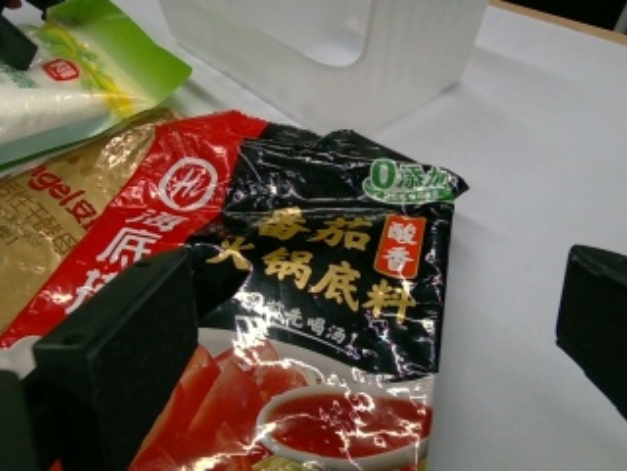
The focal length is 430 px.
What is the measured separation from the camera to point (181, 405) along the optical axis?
0.120 meters

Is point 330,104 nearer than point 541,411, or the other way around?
point 541,411

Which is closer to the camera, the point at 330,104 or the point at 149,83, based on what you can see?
the point at 330,104

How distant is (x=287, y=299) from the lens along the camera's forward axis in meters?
0.146

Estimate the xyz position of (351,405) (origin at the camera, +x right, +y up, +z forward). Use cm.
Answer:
(1.1, -5.0, 12.4)

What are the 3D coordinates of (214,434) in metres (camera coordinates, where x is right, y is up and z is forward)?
(-0.027, -0.054, 0.116)

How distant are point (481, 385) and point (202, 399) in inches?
4.00

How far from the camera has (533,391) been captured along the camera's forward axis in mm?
155

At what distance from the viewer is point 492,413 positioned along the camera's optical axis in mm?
151

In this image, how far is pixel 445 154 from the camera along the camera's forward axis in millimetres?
250

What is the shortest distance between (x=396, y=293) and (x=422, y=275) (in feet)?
0.043

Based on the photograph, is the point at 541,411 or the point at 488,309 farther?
the point at 488,309

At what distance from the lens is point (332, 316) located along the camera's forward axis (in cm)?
14.4

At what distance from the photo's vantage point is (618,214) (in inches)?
8.36

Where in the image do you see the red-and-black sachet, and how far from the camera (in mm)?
[336, 295], 149 mm

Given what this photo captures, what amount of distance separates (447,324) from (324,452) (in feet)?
0.274

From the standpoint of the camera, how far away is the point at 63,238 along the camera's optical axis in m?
0.181
